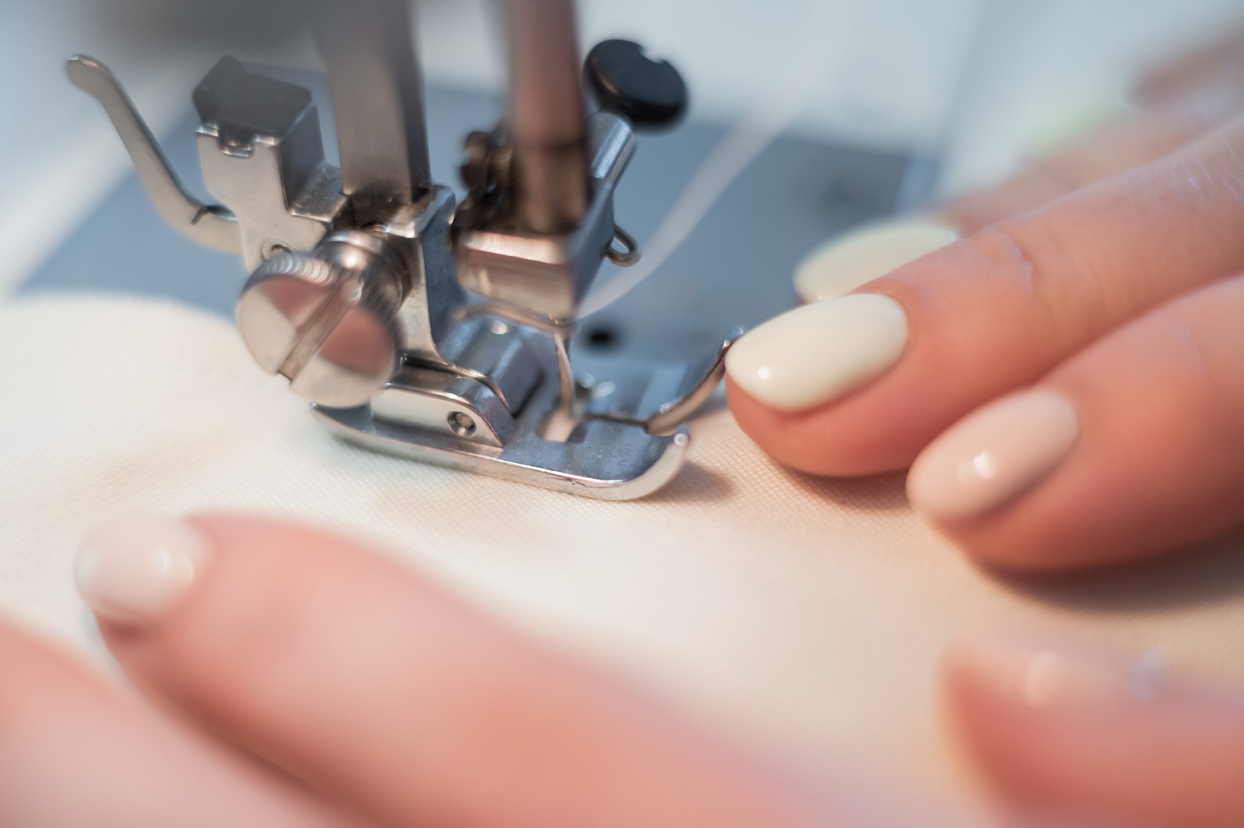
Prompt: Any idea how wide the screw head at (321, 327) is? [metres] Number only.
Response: 0.013

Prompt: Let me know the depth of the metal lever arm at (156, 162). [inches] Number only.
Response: 4.7

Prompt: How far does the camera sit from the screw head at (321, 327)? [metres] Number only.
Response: 0.112

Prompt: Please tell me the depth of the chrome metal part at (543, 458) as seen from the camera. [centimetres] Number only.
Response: 12.3

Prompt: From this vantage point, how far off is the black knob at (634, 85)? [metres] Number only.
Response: 0.121

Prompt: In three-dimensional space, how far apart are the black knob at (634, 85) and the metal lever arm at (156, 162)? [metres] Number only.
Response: 0.038

